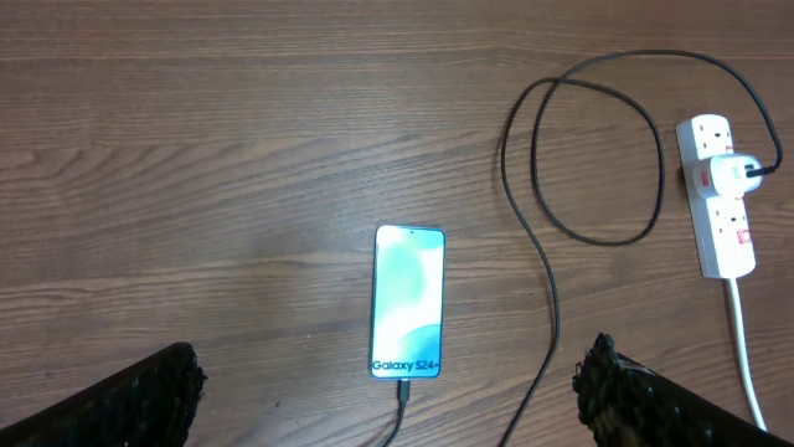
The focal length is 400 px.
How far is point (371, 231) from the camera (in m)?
0.43
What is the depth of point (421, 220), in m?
0.45
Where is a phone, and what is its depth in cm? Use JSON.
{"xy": [410, 246], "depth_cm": 43.2}
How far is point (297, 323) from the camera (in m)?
0.41
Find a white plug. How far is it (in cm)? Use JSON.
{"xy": [715, 167], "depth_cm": 47.1}
